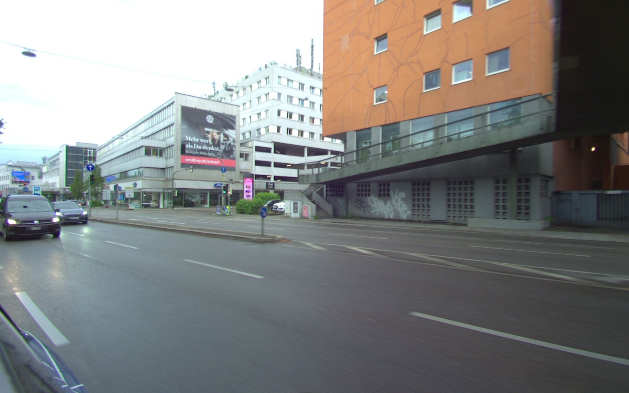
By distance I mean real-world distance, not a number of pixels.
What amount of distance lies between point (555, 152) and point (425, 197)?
790 cm

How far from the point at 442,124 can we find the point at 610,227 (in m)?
10.6

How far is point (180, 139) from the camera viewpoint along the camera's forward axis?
54.1 metres

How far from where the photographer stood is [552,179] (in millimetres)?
19794

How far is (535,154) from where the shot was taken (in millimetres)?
17935

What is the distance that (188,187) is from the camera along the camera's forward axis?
180ft

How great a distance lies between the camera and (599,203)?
18260 millimetres

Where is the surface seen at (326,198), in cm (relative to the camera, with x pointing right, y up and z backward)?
(154, -28, -3016)

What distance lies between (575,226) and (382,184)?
12.1 meters

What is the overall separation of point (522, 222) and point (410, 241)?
933 centimetres

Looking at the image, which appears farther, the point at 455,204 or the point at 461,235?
the point at 455,204

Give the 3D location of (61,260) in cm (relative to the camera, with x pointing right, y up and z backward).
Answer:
(-632, -163, -834)

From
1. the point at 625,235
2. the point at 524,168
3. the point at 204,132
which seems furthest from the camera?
the point at 204,132

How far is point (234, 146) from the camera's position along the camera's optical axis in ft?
198

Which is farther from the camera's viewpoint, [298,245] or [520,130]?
[520,130]

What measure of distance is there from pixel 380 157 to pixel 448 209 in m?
6.75

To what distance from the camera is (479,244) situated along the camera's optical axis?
11215 mm

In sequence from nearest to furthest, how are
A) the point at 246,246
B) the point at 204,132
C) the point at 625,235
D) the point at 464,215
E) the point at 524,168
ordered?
the point at 246,246, the point at 625,235, the point at 524,168, the point at 464,215, the point at 204,132

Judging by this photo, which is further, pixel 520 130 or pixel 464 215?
pixel 464 215

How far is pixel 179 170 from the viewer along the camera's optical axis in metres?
54.1

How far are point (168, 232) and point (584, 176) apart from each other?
3008 centimetres

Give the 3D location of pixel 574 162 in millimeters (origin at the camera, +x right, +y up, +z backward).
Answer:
(18853, 2271, -23312)

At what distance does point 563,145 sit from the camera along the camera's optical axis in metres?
21.3
